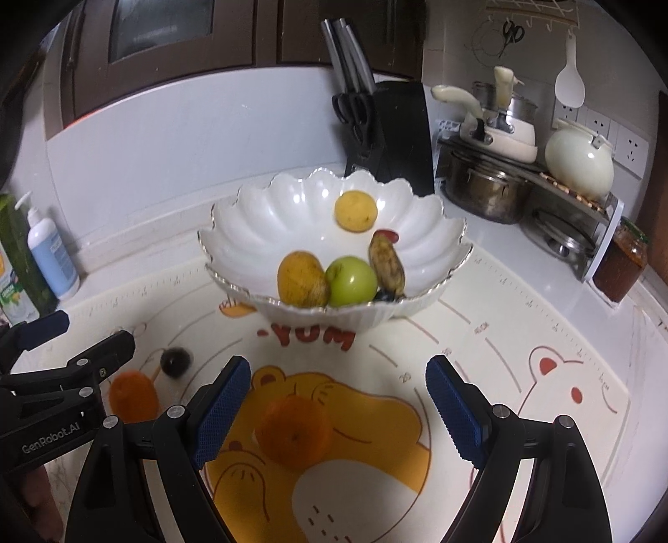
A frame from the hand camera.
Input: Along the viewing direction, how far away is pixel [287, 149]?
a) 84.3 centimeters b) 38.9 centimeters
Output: b
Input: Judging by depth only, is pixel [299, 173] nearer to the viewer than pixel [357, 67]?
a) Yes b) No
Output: b
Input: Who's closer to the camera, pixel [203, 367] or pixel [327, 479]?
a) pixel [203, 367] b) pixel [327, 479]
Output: b
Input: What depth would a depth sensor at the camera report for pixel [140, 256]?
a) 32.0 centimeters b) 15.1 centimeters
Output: a
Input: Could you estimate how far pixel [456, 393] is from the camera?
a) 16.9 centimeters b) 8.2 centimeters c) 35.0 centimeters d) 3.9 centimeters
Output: b
